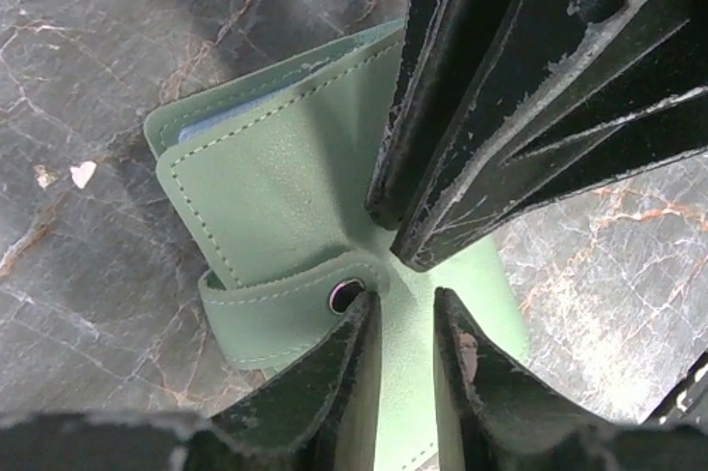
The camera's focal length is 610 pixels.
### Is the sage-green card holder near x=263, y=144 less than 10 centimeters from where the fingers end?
yes

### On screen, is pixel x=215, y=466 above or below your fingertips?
below

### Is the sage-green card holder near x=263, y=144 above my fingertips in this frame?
yes

